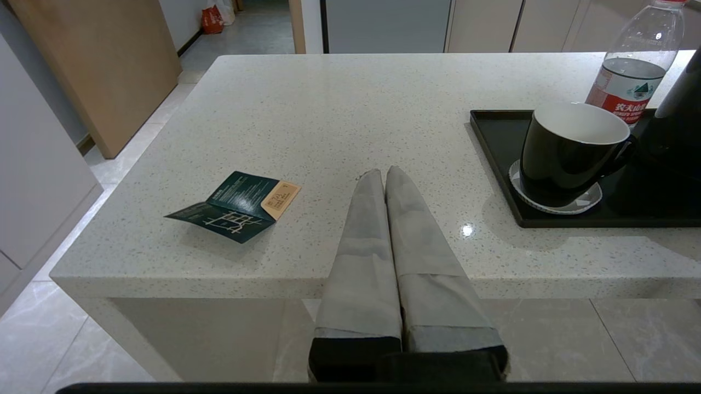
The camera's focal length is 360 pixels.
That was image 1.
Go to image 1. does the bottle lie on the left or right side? right
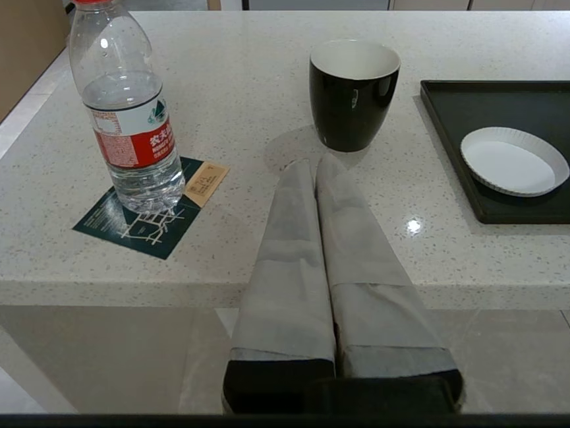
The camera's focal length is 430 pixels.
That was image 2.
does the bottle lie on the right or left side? left
